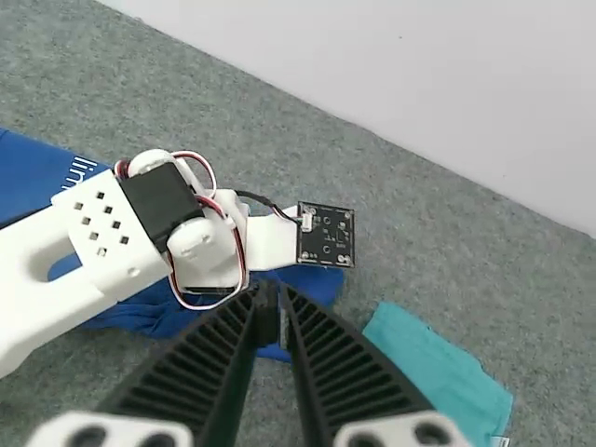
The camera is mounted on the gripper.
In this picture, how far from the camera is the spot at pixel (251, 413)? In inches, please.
13.5 in

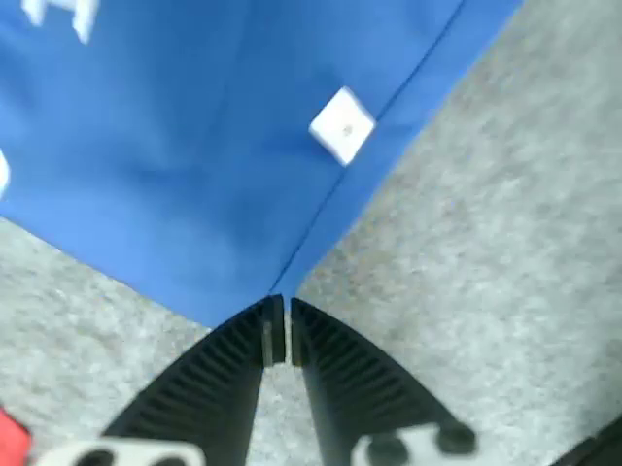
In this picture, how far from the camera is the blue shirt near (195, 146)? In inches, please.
5.7 in

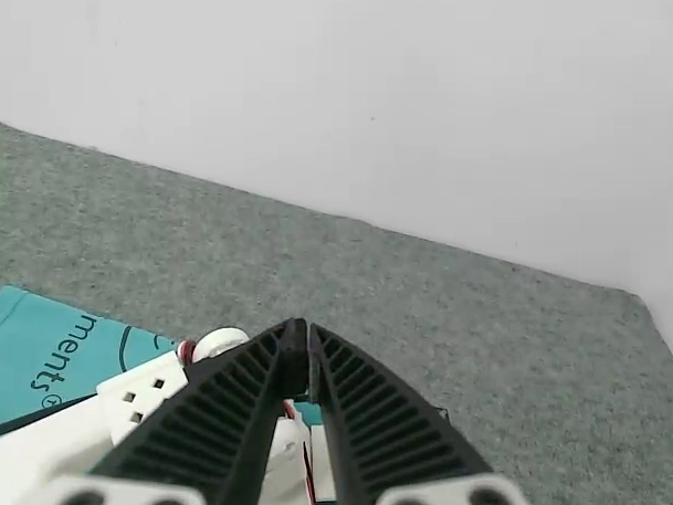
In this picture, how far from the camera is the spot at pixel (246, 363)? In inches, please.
4.6 in

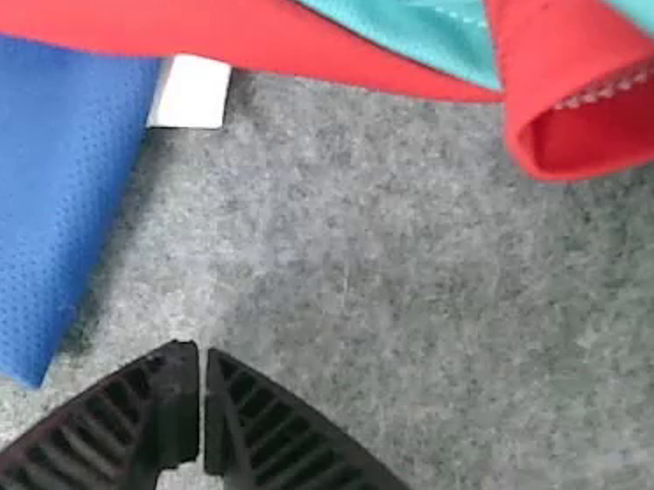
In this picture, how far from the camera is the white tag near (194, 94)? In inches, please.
5.3 in

